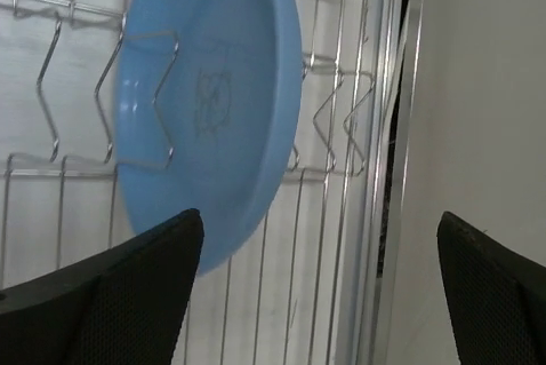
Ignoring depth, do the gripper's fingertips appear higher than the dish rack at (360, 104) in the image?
No
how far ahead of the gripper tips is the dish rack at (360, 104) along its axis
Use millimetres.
Approximately 255 millimetres
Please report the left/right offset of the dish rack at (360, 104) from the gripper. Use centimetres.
2.8 centimetres to the right
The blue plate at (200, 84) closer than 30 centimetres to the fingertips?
Yes
